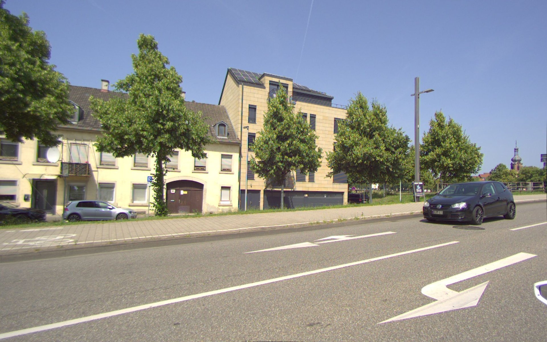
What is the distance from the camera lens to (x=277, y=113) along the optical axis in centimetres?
1652

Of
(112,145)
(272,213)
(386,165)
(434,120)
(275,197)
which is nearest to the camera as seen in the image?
(272,213)

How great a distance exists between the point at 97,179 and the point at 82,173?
1431 mm

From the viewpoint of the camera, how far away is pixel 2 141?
64.9 feet

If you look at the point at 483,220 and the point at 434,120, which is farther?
the point at 434,120

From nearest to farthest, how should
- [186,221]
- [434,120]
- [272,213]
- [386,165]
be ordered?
[186,221], [272,213], [386,165], [434,120]

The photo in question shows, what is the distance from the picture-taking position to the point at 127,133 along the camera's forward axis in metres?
13.2

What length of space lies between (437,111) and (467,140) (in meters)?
3.37

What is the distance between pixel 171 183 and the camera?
24485 millimetres

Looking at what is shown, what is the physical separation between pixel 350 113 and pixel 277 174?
26.4 feet

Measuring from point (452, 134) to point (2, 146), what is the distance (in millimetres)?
35495

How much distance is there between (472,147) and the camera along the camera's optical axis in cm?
2262

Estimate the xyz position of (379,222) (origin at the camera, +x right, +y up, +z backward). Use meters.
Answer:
(3.67, -1.69, -9.92)

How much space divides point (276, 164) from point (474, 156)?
1695 cm

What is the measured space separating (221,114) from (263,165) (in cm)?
1622

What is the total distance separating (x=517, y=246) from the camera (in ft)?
20.0

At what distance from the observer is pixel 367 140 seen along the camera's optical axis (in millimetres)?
18640

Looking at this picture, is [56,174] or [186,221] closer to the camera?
[186,221]

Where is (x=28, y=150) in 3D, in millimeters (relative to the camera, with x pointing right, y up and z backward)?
(-17852, 1558, -20227)

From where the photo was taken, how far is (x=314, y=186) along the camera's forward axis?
100 feet

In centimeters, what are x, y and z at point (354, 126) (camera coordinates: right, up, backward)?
(574, 325, -2039)

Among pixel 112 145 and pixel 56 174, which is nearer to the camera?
pixel 112 145

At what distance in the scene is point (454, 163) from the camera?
74.2 ft
